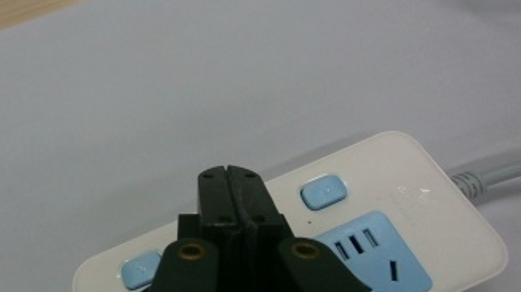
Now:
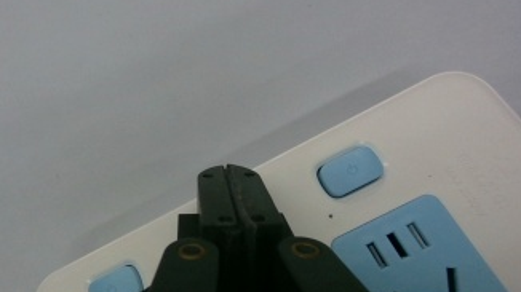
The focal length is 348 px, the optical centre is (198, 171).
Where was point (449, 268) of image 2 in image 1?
[392, 261]
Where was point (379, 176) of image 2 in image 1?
[344, 196]
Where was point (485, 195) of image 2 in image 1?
[415, 212]
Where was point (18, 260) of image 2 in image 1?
[48, 260]
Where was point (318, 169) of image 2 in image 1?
[301, 190]
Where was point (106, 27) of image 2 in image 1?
[139, 84]
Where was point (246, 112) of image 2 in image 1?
[247, 154]
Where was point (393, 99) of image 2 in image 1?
[354, 146]
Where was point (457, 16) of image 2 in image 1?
[401, 99]
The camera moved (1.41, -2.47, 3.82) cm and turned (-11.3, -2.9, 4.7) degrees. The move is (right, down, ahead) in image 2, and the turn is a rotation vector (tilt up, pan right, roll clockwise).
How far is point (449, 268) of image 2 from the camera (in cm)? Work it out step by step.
Match in image 1: (392, 261)
Lens distortion: small
Without the rotation = (392, 261) rotated by (11.3, 2.9, -4.7) degrees = (414, 175)
Shift in y = 175 − 268 = -93 px
Pixels from centre = 175 − 171 = 4 px
Depth = (focal length × move down − pixels from centre × move ahead) / shift = (348 × (-2.47) − 4 × 3.82) / (-93) = (-859.56 − 15.28) / (-93) = -874.84 / (-93) = 9.4 cm
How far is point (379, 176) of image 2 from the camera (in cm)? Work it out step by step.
Match in image 1: (344, 196)
Lens distortion: small
Without the rotation = (344, 196) rotated by (11.3, 2.9, -4.7) degrees = (365, 114)
Shift in y = 114 − 176 = -62 px
Pixels from centre = 114 − 171 = -57 px
Depth = (focal length × move down − pixels from centre × move ahead) / shift = (348 × (-2.47) − (-57) × 3.82) / (-62) = (-859.56 − (-217.74)) / (-62) = -641.82 / (-62) = 10.4 cm
